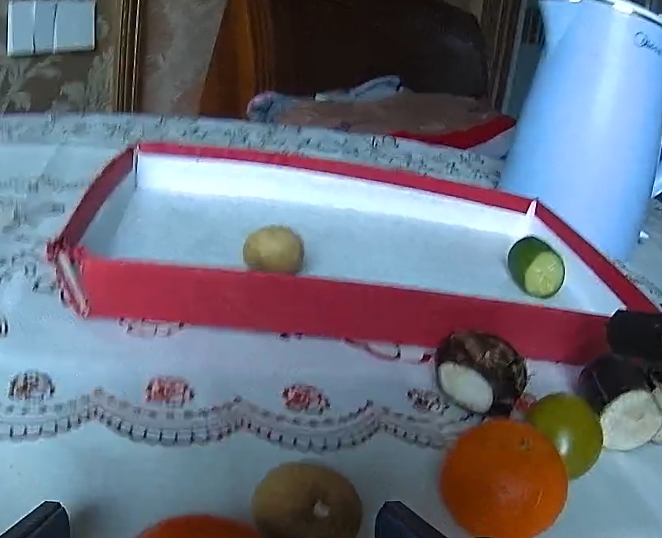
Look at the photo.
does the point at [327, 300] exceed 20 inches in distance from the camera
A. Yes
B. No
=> B
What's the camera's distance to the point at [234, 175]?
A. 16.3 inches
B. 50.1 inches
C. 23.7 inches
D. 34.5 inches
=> A
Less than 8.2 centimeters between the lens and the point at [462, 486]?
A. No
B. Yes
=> A
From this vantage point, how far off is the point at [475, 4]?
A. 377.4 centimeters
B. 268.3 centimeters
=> B
